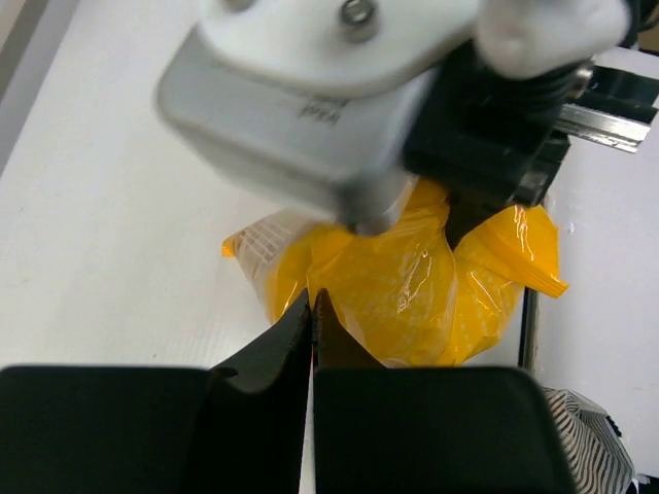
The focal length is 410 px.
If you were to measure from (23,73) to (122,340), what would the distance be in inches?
10.89

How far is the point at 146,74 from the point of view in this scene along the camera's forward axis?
1.269 feet

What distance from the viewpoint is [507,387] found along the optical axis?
0.03 m

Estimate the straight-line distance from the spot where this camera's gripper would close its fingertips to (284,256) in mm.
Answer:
64

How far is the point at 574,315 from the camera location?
1.125 ft

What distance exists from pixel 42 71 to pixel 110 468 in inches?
18.69

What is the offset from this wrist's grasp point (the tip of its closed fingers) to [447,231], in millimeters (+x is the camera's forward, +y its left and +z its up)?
(31, -59, 25)

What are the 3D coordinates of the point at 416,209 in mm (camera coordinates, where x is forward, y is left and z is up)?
(165, -35, 17)

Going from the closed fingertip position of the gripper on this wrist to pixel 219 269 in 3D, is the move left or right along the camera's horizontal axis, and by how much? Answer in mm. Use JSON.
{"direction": "left", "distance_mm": 86}

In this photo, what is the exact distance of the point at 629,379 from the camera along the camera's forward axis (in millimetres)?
332

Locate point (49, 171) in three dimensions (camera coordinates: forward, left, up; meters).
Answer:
(0.356, 0.248, 0.071)

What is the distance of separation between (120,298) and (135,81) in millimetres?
209

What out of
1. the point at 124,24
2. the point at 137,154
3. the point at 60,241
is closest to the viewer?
the point at 60,241

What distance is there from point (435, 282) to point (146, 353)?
247 mm

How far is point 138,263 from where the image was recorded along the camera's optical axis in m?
0.34

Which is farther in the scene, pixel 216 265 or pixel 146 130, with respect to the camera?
pixel 146 130

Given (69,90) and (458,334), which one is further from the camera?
(69,90)

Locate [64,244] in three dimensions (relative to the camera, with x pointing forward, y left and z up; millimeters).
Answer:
(339, 224, 5)

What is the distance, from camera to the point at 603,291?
35.0cm

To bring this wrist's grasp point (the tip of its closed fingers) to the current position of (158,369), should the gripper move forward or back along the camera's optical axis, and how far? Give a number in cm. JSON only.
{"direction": "back", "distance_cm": 11.5}

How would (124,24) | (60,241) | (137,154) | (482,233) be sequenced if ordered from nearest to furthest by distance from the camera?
1. (482,233)
2. (60,241)
3. (137,154)
4. (124,24)

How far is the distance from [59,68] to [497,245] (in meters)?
0.43

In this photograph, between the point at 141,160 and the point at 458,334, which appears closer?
the point at 458,334

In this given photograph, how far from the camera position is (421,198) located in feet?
0.53

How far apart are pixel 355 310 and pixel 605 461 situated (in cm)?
16.0

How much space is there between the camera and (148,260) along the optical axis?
338 millimetres

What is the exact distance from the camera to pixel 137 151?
1.195 ft
